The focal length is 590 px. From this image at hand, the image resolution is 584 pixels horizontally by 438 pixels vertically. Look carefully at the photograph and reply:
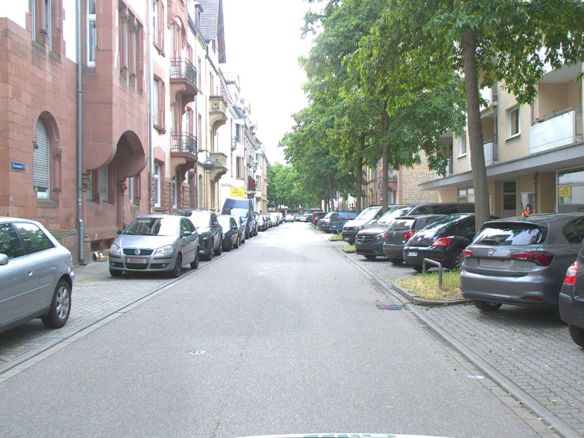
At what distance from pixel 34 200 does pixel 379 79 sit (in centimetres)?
940

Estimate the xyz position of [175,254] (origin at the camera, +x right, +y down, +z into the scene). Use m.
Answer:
(-2.74, 0.81, 14.09)

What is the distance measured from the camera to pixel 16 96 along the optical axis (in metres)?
13.7

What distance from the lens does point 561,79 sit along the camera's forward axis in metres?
23.0

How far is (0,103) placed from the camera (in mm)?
13269

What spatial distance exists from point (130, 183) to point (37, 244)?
16372 mm

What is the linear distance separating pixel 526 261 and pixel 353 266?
991 cm

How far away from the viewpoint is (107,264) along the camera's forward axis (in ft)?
56.8

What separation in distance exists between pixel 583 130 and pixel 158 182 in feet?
60.6

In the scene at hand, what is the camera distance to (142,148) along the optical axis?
68.0 feet

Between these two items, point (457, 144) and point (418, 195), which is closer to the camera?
point (457, 144)

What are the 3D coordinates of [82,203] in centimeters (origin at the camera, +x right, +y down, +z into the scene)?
(-606, -42, 1733)

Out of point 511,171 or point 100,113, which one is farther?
point 511,171

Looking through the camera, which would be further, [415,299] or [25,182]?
[25,182]

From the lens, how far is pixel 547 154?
64.4 ft

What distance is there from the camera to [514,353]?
6458 mm

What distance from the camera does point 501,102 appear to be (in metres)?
27.9

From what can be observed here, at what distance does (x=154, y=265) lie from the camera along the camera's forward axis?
45.6 feet

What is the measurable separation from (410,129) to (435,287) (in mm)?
14499

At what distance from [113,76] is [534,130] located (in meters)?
16.0

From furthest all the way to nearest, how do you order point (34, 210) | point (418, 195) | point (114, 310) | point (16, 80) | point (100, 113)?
point (418, 195)
point (100, 113)
point (34, 210)
point (16, 80)
point (114, 310)

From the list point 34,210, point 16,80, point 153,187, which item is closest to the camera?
point 16,80

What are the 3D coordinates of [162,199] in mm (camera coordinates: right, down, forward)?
(-6163, -903, 28428)
